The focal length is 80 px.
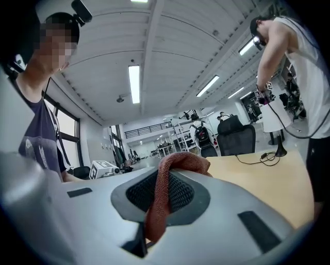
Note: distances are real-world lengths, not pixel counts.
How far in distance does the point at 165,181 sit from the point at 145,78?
2.287 metres

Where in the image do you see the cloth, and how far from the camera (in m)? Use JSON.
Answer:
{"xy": [180, 161], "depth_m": 0.102}

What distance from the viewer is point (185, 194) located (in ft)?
0.209

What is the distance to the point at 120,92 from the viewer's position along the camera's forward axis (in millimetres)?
2256

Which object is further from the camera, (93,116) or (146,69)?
(93,116)

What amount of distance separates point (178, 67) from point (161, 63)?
55.8 centimetres

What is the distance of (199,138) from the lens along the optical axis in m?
1.658

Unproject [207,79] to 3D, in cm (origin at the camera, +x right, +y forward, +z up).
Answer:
(172.6, 245.6, 196.9)

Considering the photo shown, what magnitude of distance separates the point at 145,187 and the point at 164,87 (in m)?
3.052

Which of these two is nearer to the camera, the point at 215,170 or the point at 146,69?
the point at 215,170

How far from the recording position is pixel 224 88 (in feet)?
11.423

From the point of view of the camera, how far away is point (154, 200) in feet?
0.281

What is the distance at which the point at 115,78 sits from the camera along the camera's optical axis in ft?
5.549

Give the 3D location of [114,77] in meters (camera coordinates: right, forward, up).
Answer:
(-1.305, 1.649, 1.438)

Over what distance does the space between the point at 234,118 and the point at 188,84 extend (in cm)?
274.1

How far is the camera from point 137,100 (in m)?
2.332

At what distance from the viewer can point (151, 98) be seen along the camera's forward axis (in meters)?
3.082

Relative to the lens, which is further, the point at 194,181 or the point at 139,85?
the point at 139,85
